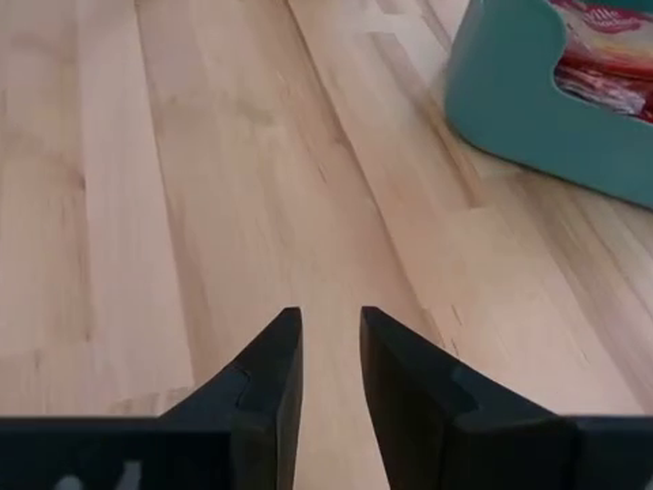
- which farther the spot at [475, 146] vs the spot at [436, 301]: the spot at [475, 146]
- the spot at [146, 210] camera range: 26.3 cm
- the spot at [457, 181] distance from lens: 33.8 cm
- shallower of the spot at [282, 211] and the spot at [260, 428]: the spot at [260, 428]
